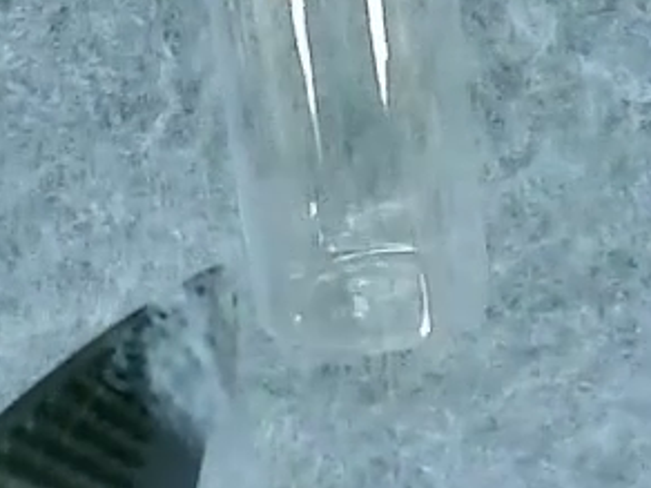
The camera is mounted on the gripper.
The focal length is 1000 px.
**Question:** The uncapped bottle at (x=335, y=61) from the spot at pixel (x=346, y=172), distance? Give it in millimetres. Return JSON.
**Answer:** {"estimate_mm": 22}

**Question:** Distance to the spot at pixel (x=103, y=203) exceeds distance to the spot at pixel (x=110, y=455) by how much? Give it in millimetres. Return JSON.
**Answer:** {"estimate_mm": 95}

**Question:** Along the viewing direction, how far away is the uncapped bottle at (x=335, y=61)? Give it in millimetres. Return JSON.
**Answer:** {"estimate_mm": 185}

